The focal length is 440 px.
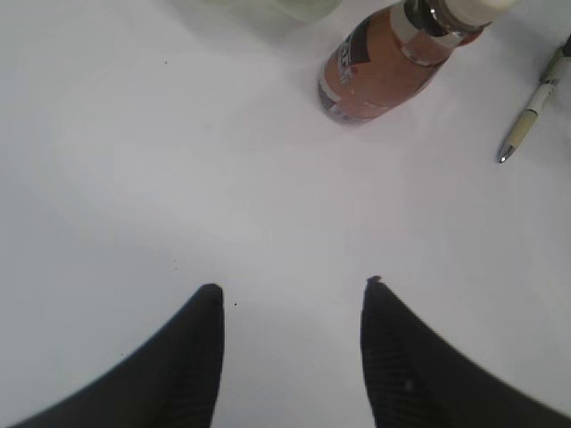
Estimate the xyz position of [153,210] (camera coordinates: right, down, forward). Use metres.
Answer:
(-0.089, 0.008, 0.297)

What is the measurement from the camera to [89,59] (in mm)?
293

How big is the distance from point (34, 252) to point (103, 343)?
72 mm

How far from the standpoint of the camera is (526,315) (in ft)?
1.206

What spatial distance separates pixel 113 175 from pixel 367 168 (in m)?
0.183

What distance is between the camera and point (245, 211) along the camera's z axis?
313mm

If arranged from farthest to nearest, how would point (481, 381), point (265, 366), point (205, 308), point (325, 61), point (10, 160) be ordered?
point (325, 61) → point (265, 366) → point (10, 160) → point (205, 308) → point (481, 381)

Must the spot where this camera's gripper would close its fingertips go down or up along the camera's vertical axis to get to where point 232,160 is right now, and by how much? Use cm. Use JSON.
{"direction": "up", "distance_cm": 6.0}

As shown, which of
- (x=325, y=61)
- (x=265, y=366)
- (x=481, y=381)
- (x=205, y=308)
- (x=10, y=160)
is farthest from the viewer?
(x=325, y=61)

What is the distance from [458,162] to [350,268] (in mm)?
128

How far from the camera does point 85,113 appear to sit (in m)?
0.290

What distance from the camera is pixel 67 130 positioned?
0.286 m

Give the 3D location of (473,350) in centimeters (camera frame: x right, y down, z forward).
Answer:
(14.9, 12.1, 35.2)

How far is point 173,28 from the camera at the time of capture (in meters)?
0.309

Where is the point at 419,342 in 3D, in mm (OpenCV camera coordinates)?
(26, 28, 87)

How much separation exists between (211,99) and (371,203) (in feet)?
0.468

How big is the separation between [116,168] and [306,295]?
6.26 inches

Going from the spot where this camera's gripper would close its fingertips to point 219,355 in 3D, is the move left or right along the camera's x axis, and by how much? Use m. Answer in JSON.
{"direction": "left", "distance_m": 0.019}

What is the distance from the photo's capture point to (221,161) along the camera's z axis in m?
0.311

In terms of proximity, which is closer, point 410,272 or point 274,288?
point 274,288

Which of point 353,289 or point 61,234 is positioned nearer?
point 61,234

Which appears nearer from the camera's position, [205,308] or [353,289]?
[205,308]

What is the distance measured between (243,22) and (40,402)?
28.5 cm

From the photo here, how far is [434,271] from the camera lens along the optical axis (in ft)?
1.143

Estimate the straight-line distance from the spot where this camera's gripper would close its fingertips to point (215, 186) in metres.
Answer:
0.199

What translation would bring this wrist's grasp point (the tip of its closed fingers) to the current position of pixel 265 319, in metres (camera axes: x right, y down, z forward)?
(-0.017, 0.053, 0.191)

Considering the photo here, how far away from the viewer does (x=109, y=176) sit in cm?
29.1
